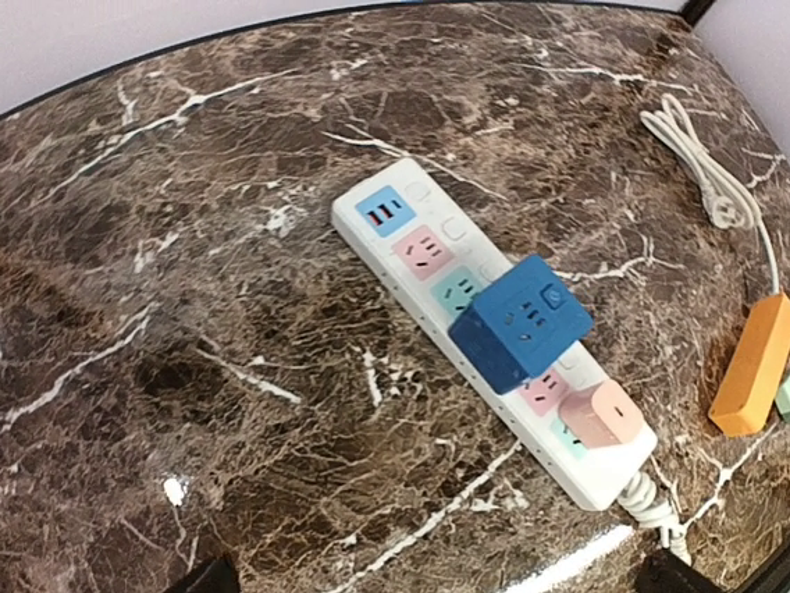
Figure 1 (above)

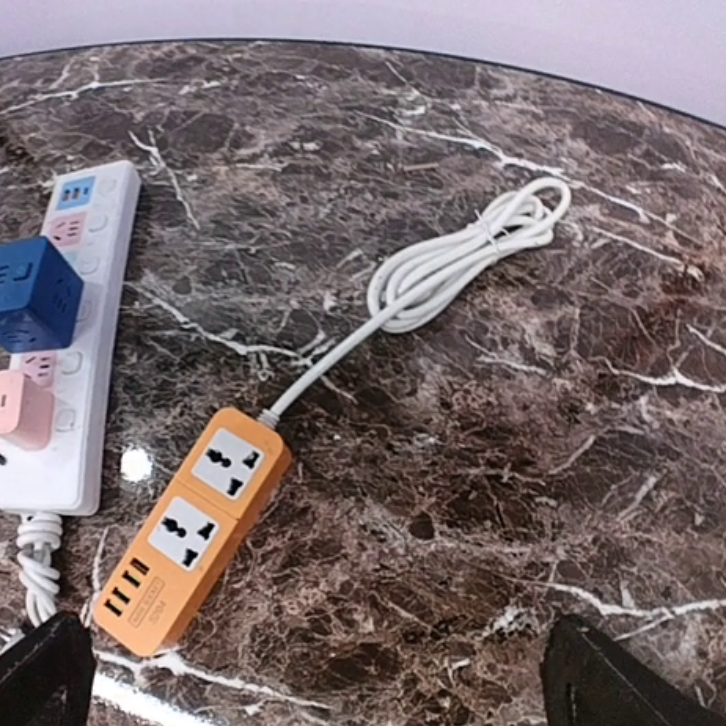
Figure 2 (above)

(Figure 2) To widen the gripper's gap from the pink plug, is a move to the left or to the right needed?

right

